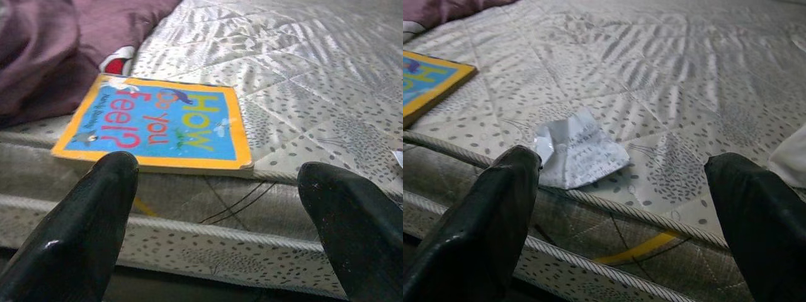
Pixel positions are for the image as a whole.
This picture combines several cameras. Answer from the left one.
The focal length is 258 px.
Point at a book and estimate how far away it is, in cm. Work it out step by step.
Pixel: (157, 123)
Endpoints: (74, 116), (243, 131)
Span in pixels = sqrt((243 - 74)**2 + (131 - 116)**2) = 170 px
Actual span ~ 18.7 cm
Depth = focal length * actual span / span in pixels = 258 * 18.7 / 170 = 28.4 cm
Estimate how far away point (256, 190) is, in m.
0.256
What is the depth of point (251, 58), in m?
0.465
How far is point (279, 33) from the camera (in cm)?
58.1
